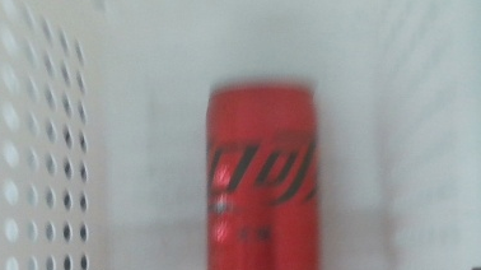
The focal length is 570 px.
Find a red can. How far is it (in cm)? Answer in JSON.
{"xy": [262, 154], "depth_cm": 24.0}
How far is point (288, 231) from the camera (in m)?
0.241
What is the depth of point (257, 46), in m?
0.306
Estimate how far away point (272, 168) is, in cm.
24.0
